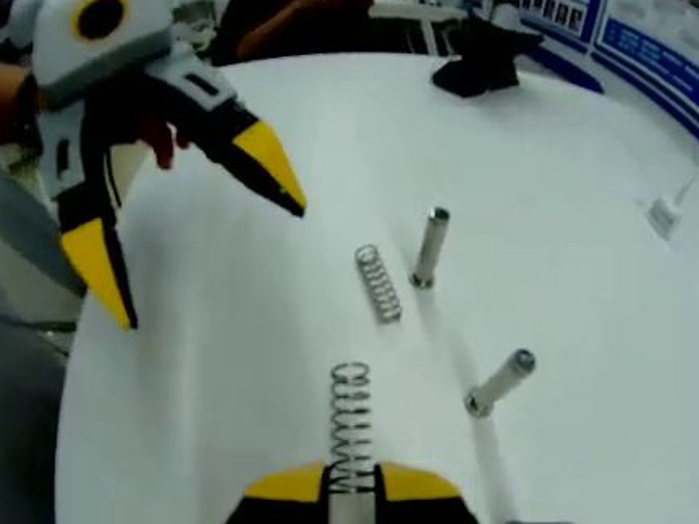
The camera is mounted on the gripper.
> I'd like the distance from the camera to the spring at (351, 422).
0.159 metres.
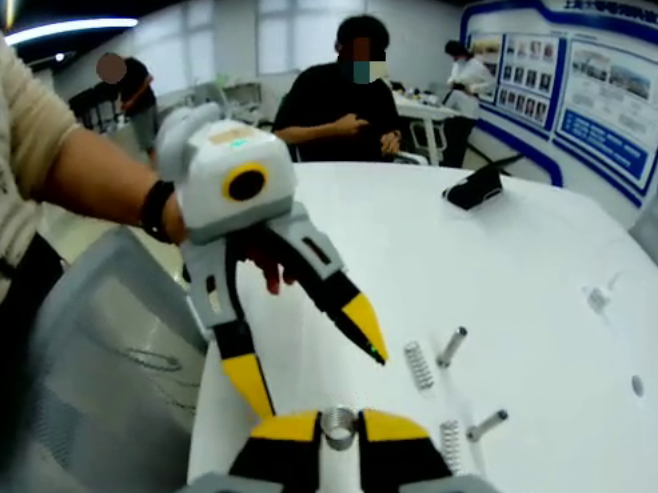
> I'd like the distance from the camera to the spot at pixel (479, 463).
0.169 metres.
